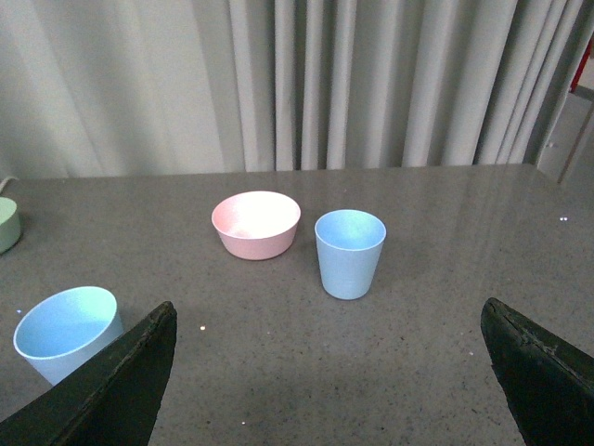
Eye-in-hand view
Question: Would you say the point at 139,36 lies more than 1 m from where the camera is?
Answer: no

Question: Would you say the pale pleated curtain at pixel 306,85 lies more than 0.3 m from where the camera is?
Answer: yes

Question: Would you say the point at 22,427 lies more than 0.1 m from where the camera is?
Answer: no

